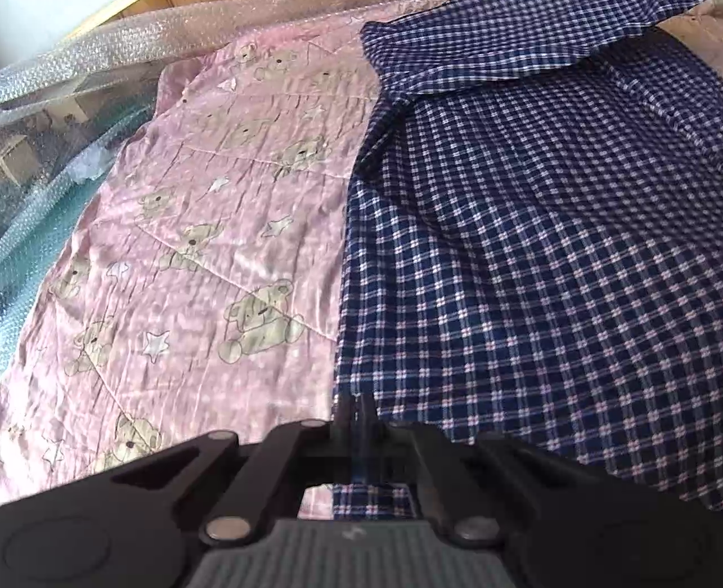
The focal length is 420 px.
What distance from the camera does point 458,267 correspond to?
0.22 m

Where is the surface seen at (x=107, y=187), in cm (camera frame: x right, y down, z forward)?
(-32.7, -14.1, 46.1)

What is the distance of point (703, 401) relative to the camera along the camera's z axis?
128 millimetres

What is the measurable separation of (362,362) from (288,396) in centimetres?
4.4

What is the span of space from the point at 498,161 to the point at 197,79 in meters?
0.51

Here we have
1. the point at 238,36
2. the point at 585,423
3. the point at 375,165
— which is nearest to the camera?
the point at 585,423

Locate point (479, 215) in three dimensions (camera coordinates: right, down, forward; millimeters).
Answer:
(70, -47, 243)

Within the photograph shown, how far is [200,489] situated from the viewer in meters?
0.07

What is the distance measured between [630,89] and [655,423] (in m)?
0.31

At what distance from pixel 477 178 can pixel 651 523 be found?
249 mm

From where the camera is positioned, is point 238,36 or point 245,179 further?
point 238,36

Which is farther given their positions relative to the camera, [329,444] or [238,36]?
[238,36]

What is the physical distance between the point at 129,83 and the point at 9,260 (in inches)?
13.18

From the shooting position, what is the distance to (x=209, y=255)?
1.007 feet

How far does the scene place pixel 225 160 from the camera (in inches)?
15.55

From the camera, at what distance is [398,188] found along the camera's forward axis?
27.9 cm

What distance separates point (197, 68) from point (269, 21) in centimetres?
13.5

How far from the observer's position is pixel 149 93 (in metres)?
0.57

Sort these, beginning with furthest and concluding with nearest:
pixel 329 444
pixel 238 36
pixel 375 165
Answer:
pixel 238 36 > pixel 375 165 > pixel 329 444

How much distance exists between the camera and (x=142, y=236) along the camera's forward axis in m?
0.35

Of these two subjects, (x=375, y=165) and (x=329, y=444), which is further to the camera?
(x=375, y=165)

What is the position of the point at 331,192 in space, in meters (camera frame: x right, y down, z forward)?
(-0.022, -0.074, 0.304)

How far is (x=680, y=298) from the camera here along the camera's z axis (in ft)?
0.51
